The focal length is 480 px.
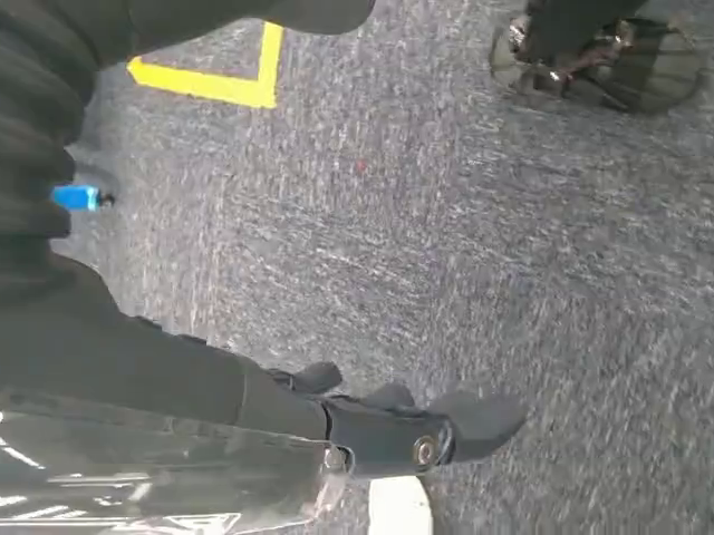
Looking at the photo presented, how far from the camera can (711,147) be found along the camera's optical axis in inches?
19.82

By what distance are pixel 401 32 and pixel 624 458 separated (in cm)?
62.9

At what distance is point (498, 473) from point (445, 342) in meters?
0.194

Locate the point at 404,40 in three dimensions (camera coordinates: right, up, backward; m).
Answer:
(0.066, 0.313, -0.661)

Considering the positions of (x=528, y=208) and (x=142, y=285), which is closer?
(x=528, y=208)

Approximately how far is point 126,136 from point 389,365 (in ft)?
2.467

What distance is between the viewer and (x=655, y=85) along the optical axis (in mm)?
505

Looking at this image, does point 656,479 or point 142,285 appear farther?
point 142,285

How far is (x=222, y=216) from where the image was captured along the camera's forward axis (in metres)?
0.901

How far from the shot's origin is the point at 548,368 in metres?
0.604

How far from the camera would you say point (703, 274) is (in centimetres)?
51.6

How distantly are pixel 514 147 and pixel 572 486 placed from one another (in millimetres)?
445

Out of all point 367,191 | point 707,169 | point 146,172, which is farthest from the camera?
point 146,172

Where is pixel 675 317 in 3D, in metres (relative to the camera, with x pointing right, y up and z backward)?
(0.371, -0.058, -0.531)

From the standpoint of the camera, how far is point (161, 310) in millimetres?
1044

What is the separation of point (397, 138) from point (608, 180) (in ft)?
0.936

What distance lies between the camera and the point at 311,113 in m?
0.757

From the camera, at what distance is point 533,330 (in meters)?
0.610

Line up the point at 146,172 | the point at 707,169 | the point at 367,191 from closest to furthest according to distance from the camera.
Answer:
the point at 707,169
the point at 367,191
the point at 146,172

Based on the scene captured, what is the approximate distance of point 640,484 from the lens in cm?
55.7

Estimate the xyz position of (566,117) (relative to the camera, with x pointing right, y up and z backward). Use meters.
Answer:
(0.256, 0.184, -0.571)

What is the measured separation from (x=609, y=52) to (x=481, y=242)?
10.39 inches

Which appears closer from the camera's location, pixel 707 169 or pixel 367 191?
pixel 707 169
